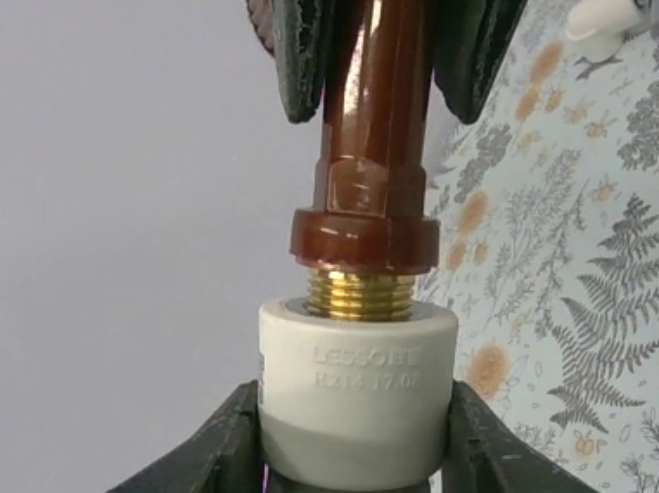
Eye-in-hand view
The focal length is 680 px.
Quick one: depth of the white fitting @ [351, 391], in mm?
About 119 mm from the camera.

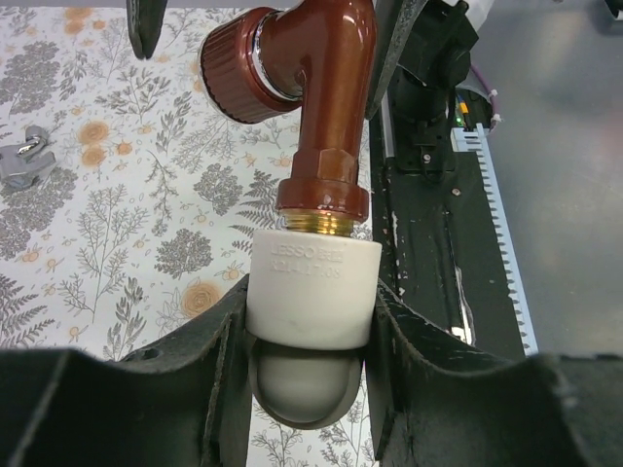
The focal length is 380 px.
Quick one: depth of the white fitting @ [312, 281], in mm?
About 95 mm from the camera.

